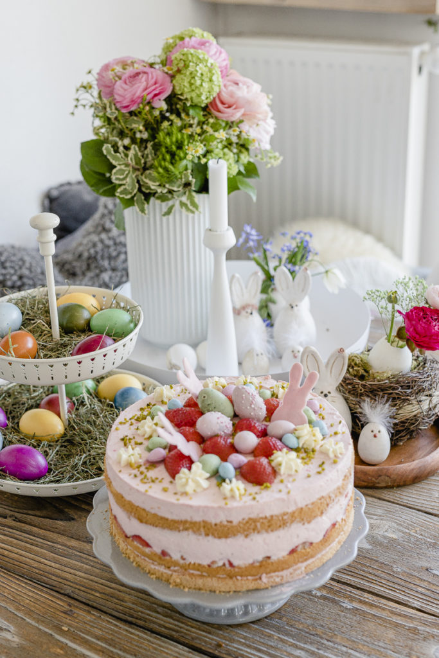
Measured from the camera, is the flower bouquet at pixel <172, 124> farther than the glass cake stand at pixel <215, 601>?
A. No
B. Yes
B
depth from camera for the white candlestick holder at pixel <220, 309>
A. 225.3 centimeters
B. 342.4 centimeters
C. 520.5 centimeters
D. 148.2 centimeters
D
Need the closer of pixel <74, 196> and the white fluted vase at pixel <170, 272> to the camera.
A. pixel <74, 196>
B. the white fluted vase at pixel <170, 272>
B
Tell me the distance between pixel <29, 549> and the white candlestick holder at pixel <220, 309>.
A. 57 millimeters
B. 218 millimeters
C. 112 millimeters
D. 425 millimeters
D
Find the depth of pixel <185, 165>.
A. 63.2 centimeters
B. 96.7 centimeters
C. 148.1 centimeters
C
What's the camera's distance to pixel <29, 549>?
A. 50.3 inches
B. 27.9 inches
A
